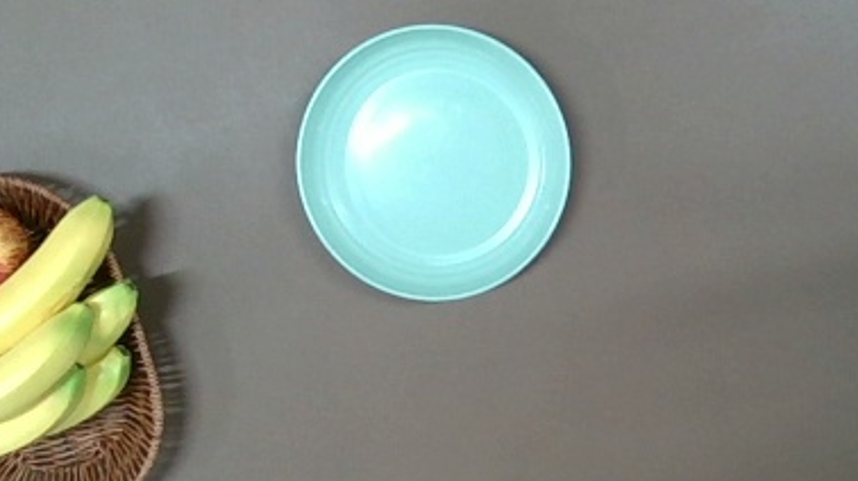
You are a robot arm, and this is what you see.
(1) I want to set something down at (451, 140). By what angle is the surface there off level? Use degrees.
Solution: 1
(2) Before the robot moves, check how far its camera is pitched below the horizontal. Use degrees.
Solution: 81
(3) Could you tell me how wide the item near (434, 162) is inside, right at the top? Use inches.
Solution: 7.3
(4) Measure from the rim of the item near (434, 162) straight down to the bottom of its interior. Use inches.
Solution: 0.7
